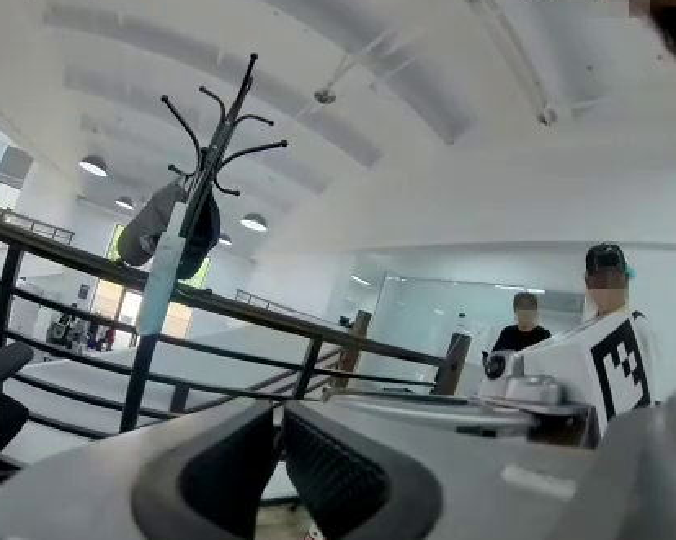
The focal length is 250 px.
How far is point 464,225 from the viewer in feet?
8.552

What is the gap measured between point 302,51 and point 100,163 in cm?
352.2

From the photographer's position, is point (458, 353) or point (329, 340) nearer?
point (329, 340)

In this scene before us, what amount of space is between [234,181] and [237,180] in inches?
5.93

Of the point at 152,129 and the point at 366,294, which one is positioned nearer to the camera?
the point at 152,129

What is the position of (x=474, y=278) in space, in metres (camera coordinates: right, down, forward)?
(2.473, 0.132, 4.407)

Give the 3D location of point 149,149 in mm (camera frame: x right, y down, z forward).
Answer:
(-3536, -2474, 3630)

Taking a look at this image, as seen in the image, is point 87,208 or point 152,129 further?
point 87,208

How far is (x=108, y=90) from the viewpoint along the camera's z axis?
2279mm

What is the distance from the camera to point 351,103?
2.800 meters

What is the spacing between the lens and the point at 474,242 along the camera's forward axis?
8.138ft

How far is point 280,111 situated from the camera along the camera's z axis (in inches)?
122.64

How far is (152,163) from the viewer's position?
4.019 meters

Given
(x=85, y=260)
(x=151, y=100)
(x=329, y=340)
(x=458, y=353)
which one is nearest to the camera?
(x=85, y=260)

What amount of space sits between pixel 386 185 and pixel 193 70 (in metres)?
3.195

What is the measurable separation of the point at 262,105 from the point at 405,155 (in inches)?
85.91

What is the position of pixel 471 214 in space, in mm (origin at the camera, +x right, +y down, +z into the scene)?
(1429, -583, 2582)

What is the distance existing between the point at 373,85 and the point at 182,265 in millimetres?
2863

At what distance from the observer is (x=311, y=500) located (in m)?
0.076

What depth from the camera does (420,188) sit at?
10.585 feet

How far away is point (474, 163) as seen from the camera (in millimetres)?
2691

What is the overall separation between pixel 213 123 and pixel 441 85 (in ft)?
10.744

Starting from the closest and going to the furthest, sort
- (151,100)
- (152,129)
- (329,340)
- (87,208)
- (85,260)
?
1. (85,260)
2. (329,340)
3. (151,100)
4. (152,129)
5. (87,208)
